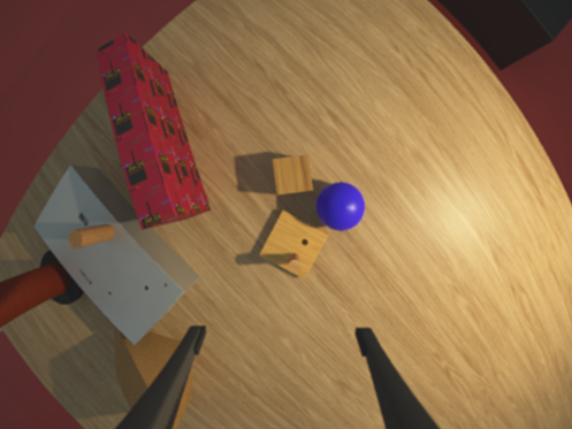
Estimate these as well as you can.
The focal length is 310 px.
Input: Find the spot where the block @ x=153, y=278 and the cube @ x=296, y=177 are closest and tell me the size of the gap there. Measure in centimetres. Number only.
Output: 14.9
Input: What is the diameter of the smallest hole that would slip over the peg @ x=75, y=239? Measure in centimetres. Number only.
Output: 1.9
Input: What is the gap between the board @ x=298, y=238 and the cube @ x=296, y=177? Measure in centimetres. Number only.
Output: 1.9
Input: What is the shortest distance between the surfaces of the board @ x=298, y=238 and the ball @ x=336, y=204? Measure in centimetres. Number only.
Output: 1.2
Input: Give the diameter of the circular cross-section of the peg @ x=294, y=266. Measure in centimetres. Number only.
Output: 1.4
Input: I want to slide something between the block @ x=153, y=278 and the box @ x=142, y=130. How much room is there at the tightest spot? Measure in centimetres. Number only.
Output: 4.2
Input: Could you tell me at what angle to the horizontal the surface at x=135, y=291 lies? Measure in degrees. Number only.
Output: 0
